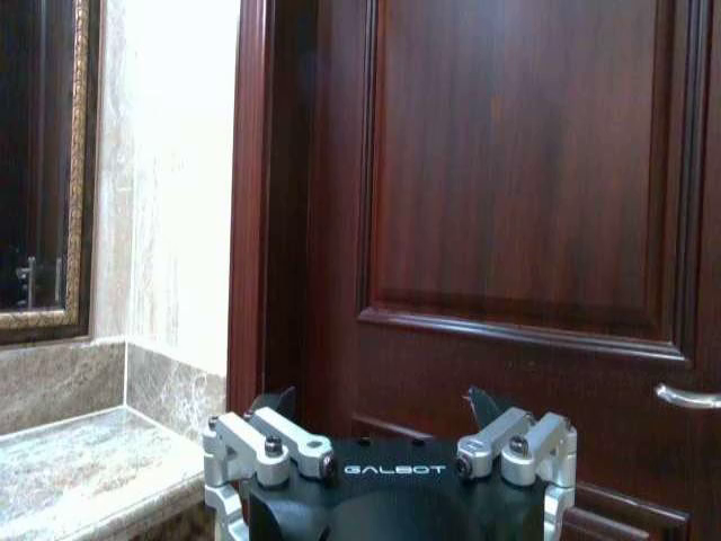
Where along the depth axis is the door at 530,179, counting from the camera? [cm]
48.6 cm.

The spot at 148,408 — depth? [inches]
30.0 in.

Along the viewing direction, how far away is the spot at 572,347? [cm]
45.1 cm.

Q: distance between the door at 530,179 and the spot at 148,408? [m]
0.791 m.

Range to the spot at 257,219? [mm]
599 mm.

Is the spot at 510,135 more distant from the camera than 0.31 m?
Yes.

